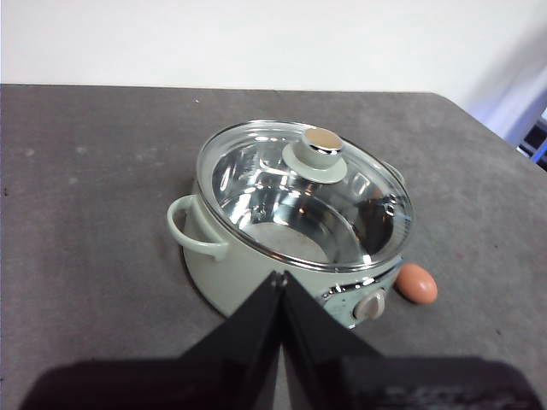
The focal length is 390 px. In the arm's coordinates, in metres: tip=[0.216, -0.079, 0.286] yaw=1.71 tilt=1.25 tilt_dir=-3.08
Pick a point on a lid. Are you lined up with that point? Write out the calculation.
Lid: pixel (301, 194)
Going straight down, the gripper lands: below the picture
Error right in the picture ≈ 0.080 m
Error up in the picture ≈ 0.337 m
Picture right, in the arm's axes = (cos(yaw), sin(yaw)) = (cos(1.71), sin(1.71)) = (-0.139, 0.990)
Picture up, in the arm's axes = (-sin(yaw), cos(yaw)) = (-0.990, -0.139)
Move = error right * picture right + error up * picture up = 0.080 * (-0.139, 0.990) + 0.337 * (-0.990, -0.139) = (-0.345, 0.032) m
Goal = tip + move = (0.216, -0.079) + (-0.345, 0.032) = (-0.129, -0.047) m
Length of the move = sqrt((-0.345)^2 + 0.032^2) = 0.346 m
Lined up (within 0.02 m)? 0.346 >= 0.02, so no
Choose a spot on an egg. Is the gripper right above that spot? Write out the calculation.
Egg: pixel (414, 282)
Going straight down, the gripper lands: below the picture
Error right in the picture ≈ 0.235 m
Error up in the picture ≈ 0.239 m
Picture right, in the arm's axes = (cos(yaw), sin(yaw)) = (cos(1.71), sin(1.71)) = (-0.139, 0.990)
Picture up, in the arm's axes = (-sin(yaw), cos(yaw)) = (-0.990, -0.139)
Move = error right * picture right + error up * picture up = 0.235 * (-0.139, 0.990) + 0.239 * (-0.990, -0.139) = (-0.269, 0.199) m
Goal = tip + move = (0.216, -0.079) + (-0.269, 0.199) = (-0.053, 0.120) m
Length of the move = sqrt((-0.269)^2 + 0.199^2) = 0.335 m
Lined up (within 0.02 m)? 0.335 >= 0.02, so no
